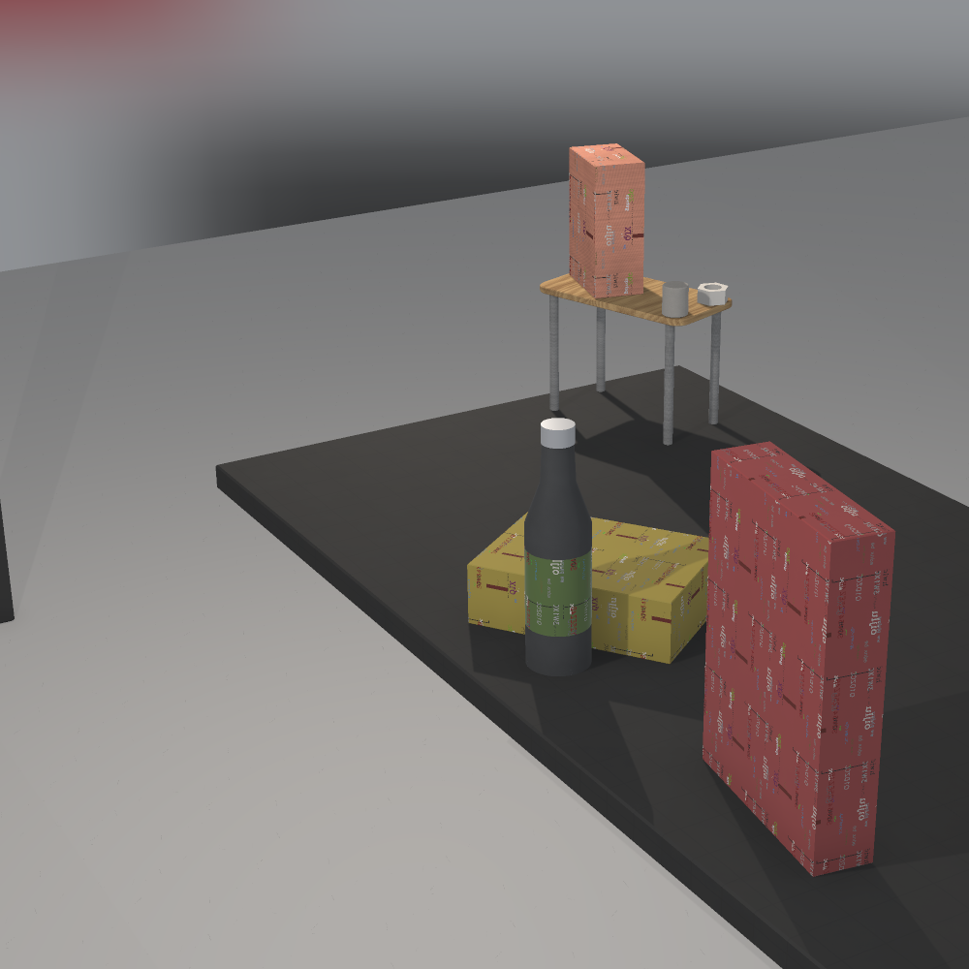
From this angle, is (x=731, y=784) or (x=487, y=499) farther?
(x=487, y=499)

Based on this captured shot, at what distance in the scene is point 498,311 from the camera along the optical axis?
5564mm

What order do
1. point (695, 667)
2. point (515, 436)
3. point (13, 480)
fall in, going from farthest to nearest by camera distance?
1. point (13, 480)
2. point (515, 436)
3. point (695, 667)

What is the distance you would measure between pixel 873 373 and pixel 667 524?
3066mm

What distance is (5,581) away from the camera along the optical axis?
379.3 centimetres

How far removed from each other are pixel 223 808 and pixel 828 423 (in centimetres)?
206.8

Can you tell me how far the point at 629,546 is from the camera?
1.899m

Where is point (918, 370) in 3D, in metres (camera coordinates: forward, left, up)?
(5.056, -1.097, 0.288)

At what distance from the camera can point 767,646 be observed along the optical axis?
150.7cm

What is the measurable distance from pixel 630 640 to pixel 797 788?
1.149ft

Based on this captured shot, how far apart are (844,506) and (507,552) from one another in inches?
20.01

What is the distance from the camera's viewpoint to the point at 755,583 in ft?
4.956

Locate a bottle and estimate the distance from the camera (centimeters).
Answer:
[558,561], 174.8 centimeters

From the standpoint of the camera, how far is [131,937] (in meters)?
2.880

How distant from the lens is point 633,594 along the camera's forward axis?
1.802 m

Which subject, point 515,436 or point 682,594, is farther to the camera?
point 515,436

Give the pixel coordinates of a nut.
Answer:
(712,294)

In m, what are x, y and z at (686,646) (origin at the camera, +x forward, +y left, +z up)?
(1.841, -0.186, -0.150)

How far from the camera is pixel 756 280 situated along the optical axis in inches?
228.08
